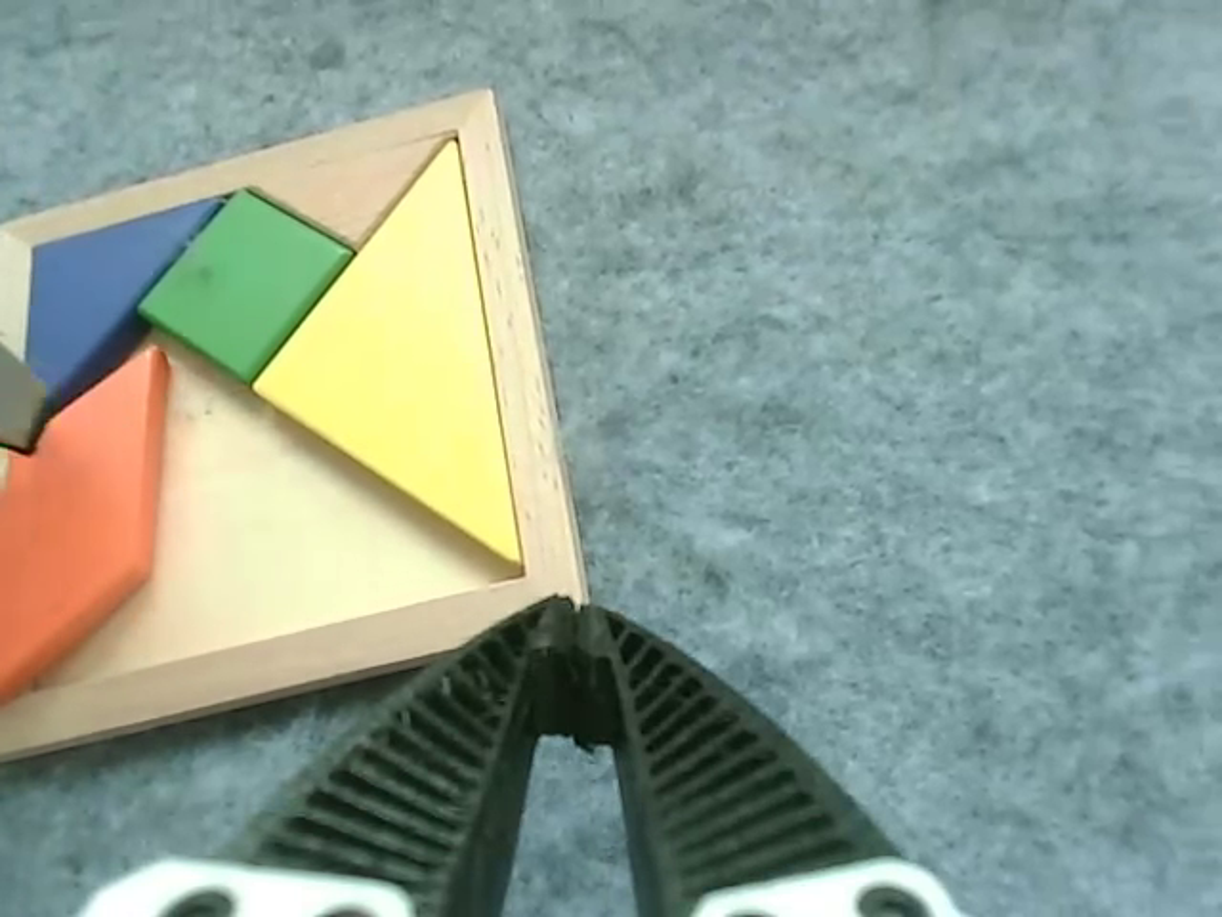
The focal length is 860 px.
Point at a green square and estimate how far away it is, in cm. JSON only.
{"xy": [243, 285], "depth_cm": 17.9}
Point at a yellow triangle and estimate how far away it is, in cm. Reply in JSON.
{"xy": [384, 371], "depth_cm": 16.8}
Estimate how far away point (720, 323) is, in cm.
17.1
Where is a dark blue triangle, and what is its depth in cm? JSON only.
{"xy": [90, 277], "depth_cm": 18.7}
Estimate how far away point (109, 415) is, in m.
0.175
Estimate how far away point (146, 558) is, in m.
0.168
